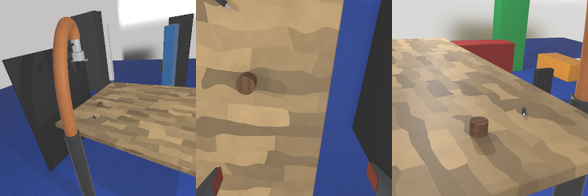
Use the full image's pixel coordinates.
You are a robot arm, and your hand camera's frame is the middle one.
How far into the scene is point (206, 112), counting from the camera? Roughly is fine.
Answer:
0.45 m.
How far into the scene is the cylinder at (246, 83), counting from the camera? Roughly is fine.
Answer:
0.39 m.
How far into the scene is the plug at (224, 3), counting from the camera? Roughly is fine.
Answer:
0.35 m.
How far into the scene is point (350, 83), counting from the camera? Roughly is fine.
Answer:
1.15 m.
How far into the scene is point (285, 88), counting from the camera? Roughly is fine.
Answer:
0.43 m.
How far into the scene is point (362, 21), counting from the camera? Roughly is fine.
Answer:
1.02 m.
